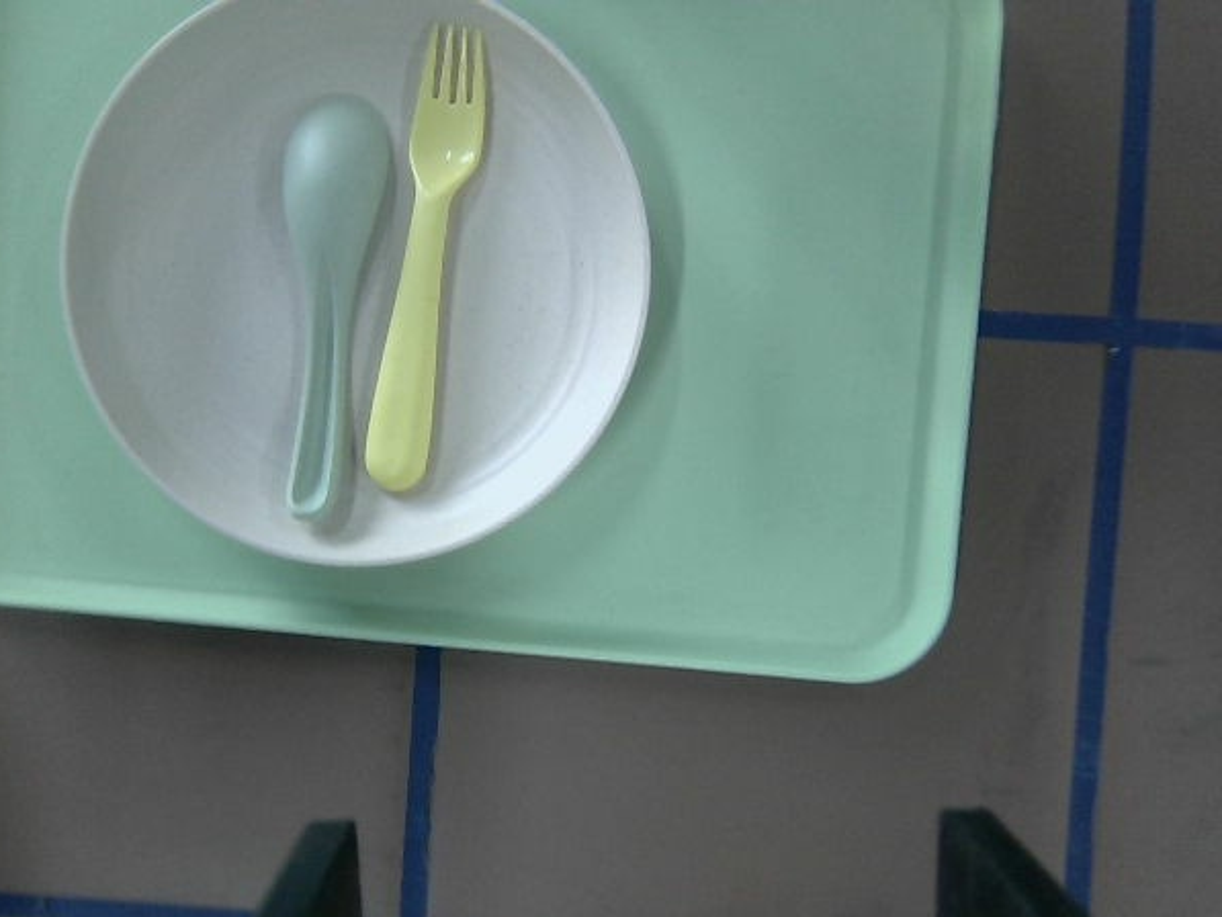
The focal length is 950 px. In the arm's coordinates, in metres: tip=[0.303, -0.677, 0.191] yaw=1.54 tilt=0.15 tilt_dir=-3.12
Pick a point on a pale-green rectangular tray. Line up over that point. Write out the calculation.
Pale-green rectangular tray: at (756, 522)
Spot straight below the gripper: (614, 674)
Gap right in the picture ≈ 0.051 m
Gap up in the picture ≈ 0.055 m
Picture right, in the arm's axes = (cos(yaw), sin(yaw)) = (cos(1.54), sin(1.54)) = (0.031, 1.000)
Picture up, in the arm's axes = (-sin(yaw), cos(yaw)) = (-1.000, 0.031)
Move = gap right · picture right + gap up · picture up = 0.051 · (0.031, 1.000) + 0.055 · (-1.000, 0.031) = (-0.053, 0.053) m
New position = tip + move = (0.303, -0.677) + (-0.053, 0.053) = (0.250, -0.624) m
Length of the move = √((-0.053)² + 0.053²) = 0.075 m
Lined up before the move (within 0.02 m)? 0.075 ≥ 0.02, so no
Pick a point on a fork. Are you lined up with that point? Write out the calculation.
Fork: at (447, 144)
Spot straight below the gripper: (614, 674)
Gap right in the picture ≈ -0.056 m
Gap up in the picture ≈ 0.188 m
Picture right, in the arm's axes = (cos(yaw), sin(yaw)) = (cos(1.54), sin(1.54)) = (0.031, 1.000)
Picture up, in the arm's axes = (-sin(yaw), cos(yaw)) = (-1.000, 0.031)
Move = gap right · picture right + gap up · picture up = -0.056 · (0.031, 1.000) + 0.188 · (-1.000, 0.031) = (-0.190, -0.050) m
New position = tip + move = (0.303, -0.677) + (-0.190, -0.050) = (0.113, -0.727) m
Length of the move = √((-0.190)² + (-0.050)²) = 0.196 m
Lined up (within 0.02 m)? 0.196 ≥ 0.02, so no
